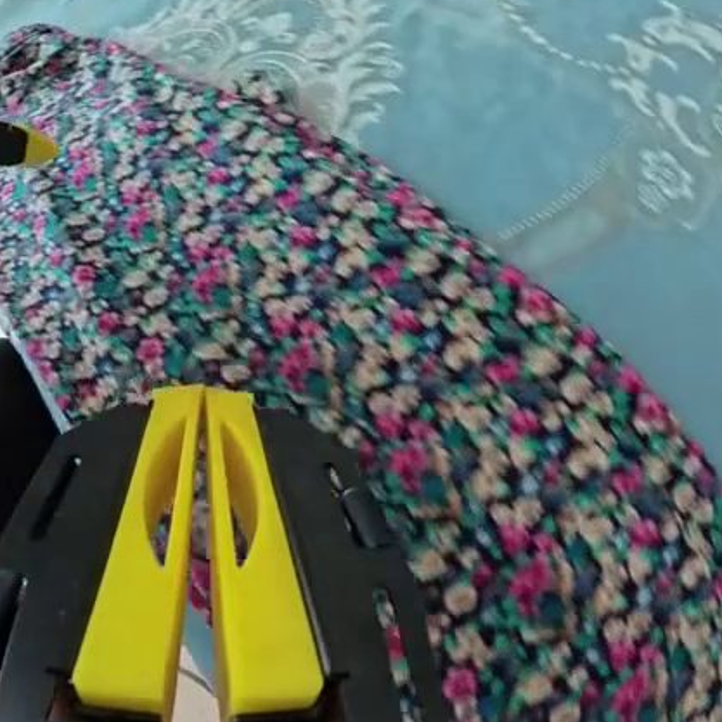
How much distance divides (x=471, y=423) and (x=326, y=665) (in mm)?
231

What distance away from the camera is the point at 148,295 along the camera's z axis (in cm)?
33.3

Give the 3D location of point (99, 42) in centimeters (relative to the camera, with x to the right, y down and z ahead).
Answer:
(-24.8, -35.4, 41.1)

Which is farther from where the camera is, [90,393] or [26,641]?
[90,393]

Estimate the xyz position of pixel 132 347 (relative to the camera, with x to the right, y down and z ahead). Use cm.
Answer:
(-15.9, -1.2, 31.7)

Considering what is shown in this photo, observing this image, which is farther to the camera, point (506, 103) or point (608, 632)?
point (506, 103)

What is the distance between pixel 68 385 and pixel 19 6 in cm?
77.8

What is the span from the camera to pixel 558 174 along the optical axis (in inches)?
13.72

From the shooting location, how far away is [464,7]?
42.1 cm

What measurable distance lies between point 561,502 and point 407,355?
12.3 centimetres

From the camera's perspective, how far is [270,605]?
0.221 feet

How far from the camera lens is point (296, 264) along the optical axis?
0.330 meters

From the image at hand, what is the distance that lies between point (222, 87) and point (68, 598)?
1.544 feet

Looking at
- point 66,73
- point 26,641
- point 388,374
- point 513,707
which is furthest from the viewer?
point 66,73

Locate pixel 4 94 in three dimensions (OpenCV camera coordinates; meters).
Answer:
(-0.390, -0.337, 0.425)

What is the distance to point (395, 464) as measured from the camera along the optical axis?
279mm

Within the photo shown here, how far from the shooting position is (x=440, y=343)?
300mm

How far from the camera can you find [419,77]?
0.394 meters

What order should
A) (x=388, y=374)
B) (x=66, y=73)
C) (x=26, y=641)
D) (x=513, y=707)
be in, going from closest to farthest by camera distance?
(x=26, y=641) < (x=513, y=707) < (x=388, y=374) < (x=66, y=73)

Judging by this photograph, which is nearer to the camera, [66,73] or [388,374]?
[388,374]

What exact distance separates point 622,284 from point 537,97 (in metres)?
0.173

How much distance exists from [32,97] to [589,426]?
605 mm

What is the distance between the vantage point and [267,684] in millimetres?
57
